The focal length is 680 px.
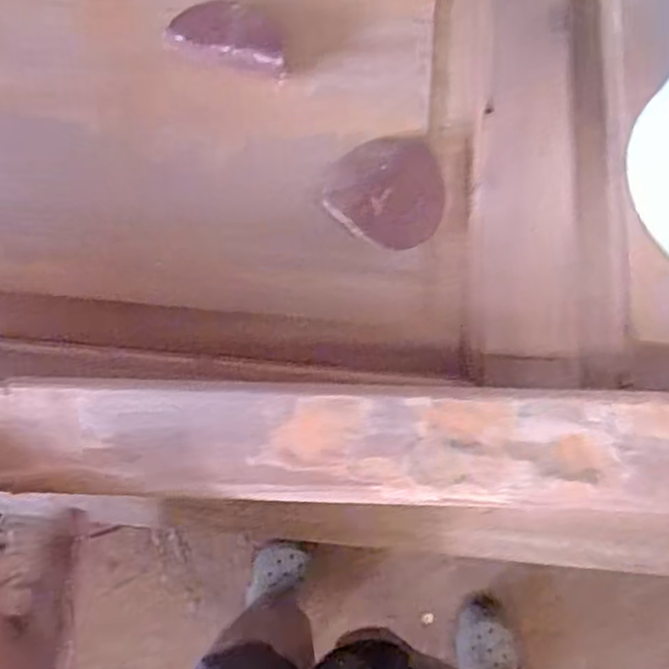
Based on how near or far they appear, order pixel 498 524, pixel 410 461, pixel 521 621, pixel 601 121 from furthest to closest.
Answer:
pixel 521 621 → pixel 601 121 → pixel 498 524 → pixel 410 461

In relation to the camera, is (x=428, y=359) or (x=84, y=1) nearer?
(x=428, y=359)

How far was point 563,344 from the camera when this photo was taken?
0.409 metres

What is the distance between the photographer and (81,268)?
0.434 m

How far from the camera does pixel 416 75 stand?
1.541ft

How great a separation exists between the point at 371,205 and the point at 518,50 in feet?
0.532

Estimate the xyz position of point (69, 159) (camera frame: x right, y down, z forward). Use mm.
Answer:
(-181, -120, 455)

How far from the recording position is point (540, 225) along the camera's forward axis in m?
0.431

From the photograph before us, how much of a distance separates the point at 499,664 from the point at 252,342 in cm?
112.8

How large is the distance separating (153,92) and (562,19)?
0.289 metres

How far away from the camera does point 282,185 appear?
445 mm

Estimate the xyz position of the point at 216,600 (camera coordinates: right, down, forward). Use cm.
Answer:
(-23.6, 53.1, 136.1)

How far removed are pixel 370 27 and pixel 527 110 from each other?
0.125m

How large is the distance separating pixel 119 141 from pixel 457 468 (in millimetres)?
311

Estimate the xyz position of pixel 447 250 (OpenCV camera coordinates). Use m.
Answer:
(0.072, -0.053, 0.431)

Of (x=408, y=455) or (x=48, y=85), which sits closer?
(x=408, y=455)

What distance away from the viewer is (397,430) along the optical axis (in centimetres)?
33.9

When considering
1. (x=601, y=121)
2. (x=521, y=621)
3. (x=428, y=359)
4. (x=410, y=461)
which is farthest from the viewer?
(x=521, y=621)

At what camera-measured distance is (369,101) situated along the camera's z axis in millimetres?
459

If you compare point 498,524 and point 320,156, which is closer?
point 498,524

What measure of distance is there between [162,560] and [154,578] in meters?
0.040

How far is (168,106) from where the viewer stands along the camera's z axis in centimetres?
46.0

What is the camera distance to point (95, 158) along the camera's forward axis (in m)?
0.455
